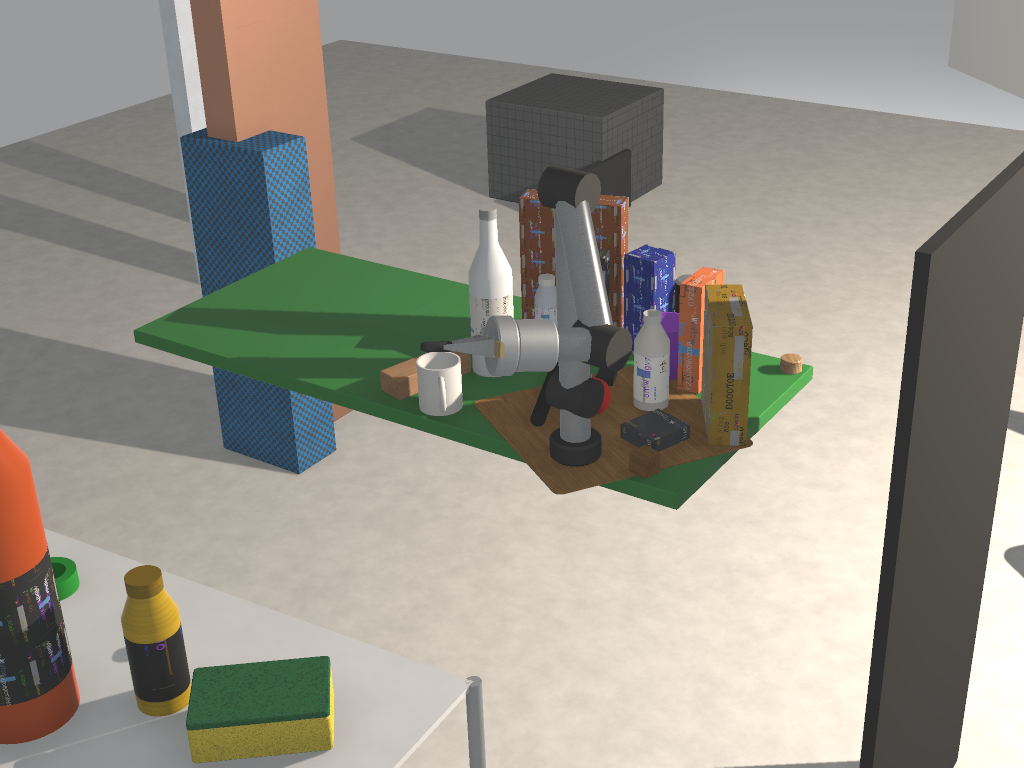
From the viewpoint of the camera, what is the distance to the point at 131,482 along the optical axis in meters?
3.640

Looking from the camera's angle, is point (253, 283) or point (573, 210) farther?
point (253, 283)

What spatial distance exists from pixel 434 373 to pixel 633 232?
3013 millimetres

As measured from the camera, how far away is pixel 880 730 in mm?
2039

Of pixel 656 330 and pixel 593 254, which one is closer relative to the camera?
pixel 593 254

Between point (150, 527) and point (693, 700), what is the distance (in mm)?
1449

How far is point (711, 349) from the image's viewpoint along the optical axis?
2.135 metres

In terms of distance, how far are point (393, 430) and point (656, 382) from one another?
1.675 metres

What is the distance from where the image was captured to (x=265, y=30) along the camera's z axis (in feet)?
10.906

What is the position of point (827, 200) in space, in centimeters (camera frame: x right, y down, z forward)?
(124.2, -72.2, 544.1)

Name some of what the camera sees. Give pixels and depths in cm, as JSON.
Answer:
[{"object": "box", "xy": [655, 430], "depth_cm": 219.5}]

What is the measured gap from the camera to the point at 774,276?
4.765m

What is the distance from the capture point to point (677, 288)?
246.5 centimetres

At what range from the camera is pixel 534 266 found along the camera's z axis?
254.9 centimetres

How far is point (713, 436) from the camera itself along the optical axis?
2.188 m

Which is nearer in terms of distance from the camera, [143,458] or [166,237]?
[143,458]

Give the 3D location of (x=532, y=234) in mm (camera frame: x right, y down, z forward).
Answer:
(37, -273, 2521)

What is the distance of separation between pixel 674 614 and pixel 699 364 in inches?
35.58
